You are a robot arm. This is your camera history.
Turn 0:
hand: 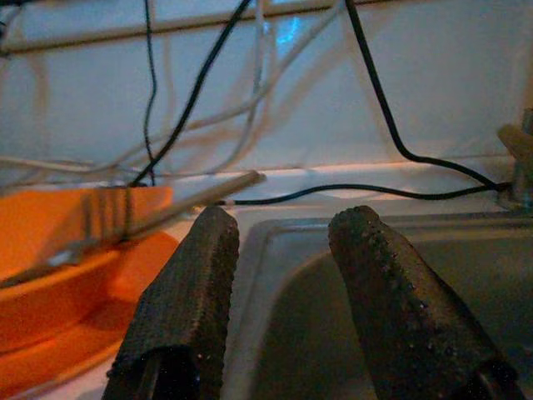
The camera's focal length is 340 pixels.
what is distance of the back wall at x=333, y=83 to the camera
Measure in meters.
~0.339m.
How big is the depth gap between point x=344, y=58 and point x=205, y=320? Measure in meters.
~0.263m.
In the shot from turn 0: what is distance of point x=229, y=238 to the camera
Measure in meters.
~0.093m.
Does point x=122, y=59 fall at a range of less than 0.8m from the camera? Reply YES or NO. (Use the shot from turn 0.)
YES.
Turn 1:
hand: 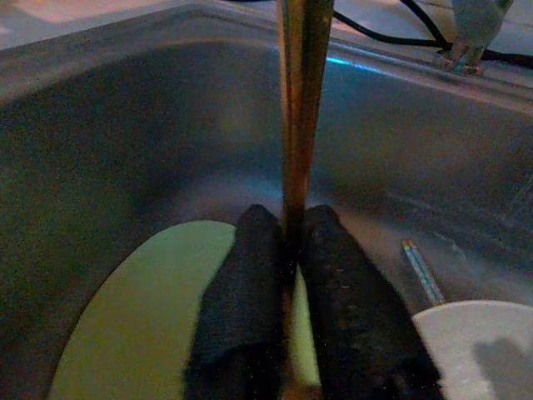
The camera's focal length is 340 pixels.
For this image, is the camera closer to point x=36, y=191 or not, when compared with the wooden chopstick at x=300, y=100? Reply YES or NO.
NO.
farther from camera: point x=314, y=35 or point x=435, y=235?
Point x=435, y=235.
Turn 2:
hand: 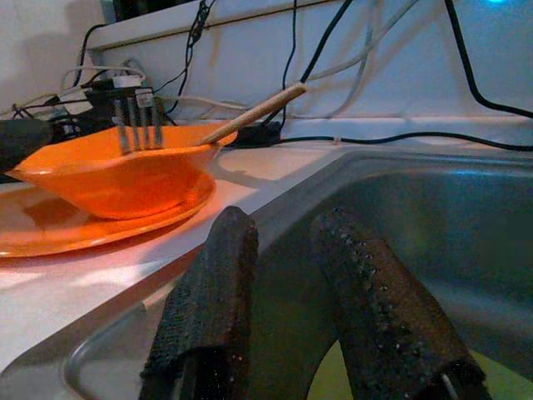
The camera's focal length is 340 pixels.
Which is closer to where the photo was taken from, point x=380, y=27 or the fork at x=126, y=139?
The fork at x=126, y=139.
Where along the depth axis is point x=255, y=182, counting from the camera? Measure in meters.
~0.369m.
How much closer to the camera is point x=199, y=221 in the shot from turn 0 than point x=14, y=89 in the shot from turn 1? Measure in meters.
0.082m.
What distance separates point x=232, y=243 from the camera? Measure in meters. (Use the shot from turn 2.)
~0.081m.
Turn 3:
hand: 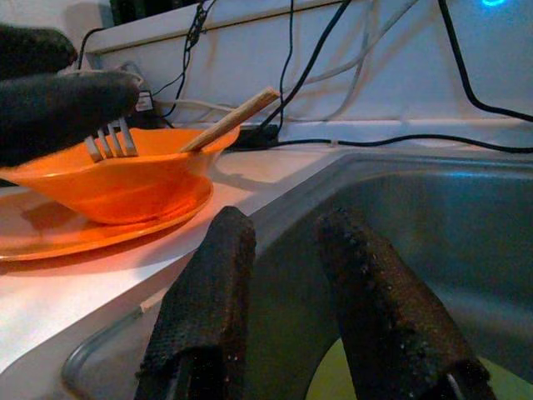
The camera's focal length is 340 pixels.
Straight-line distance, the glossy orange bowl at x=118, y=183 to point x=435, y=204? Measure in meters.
~0.324m.
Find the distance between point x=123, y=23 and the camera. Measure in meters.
~0.725m.
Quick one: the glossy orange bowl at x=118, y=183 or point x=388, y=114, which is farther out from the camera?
Point x=388, y=114.
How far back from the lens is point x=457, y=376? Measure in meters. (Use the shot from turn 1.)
~0.235m.
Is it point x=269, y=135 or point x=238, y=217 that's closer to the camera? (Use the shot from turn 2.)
Point x=238, y=217.
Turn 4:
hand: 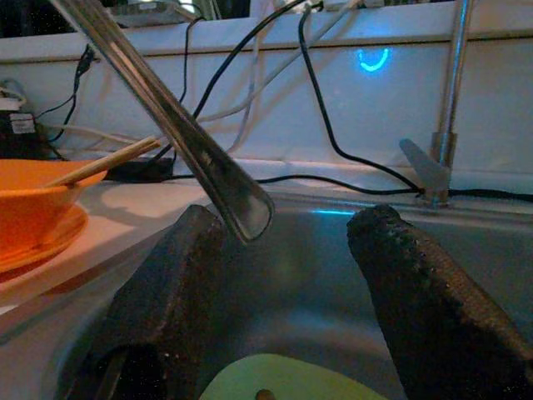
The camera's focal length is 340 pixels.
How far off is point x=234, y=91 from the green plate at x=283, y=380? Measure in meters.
~0.381m.
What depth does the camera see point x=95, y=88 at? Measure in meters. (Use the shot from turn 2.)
~0.639m.
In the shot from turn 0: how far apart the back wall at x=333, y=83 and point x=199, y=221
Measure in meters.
~0.287m.
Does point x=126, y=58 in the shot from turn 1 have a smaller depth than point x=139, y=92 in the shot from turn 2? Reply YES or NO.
YES.
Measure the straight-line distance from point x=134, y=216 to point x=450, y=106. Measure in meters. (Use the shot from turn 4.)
~0.379m.
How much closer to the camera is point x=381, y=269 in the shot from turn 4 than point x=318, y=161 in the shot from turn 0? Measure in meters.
0.296m.
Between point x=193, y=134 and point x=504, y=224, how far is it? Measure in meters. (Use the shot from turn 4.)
~0.369m.
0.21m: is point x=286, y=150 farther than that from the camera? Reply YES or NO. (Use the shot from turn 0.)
YES.
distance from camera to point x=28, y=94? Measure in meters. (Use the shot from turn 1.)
~0.180m.
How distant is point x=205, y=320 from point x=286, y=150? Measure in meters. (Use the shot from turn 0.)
~0.328m.
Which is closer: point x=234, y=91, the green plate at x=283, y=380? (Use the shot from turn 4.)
The green plate at x=283, y=380.
